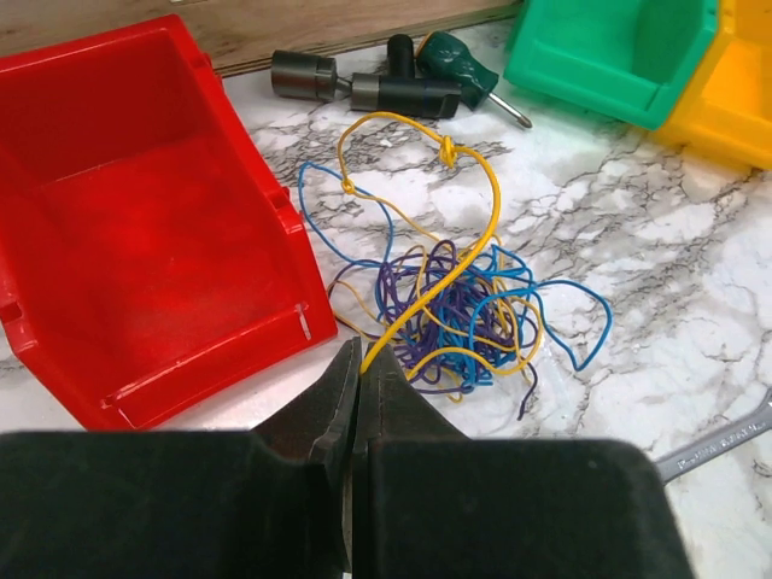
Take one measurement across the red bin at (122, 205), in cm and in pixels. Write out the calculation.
Real span ~ 18.1 cm
Edge pixels: (39, 49), (212, 393)
Apparent span = sqrt((212 - 39)**2 + (393 - 49)**2) = 385 px
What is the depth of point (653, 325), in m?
0.311
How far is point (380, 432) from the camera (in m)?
0.077
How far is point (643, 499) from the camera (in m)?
0.030
